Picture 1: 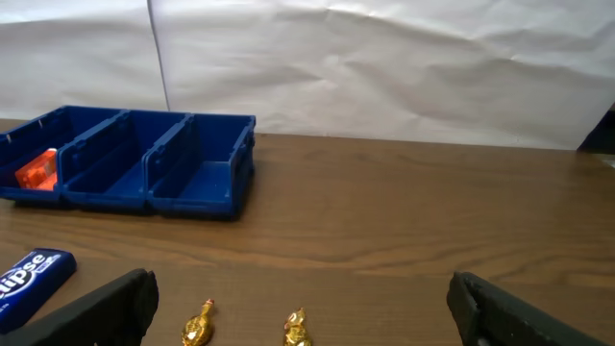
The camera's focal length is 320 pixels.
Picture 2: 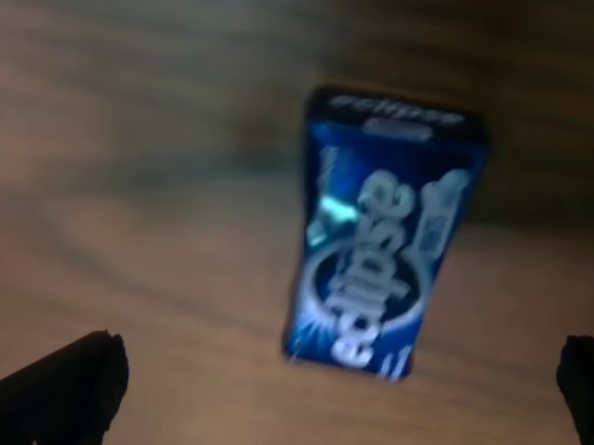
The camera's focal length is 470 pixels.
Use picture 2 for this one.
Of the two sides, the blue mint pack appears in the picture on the right.
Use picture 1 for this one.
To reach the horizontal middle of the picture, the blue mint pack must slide right.
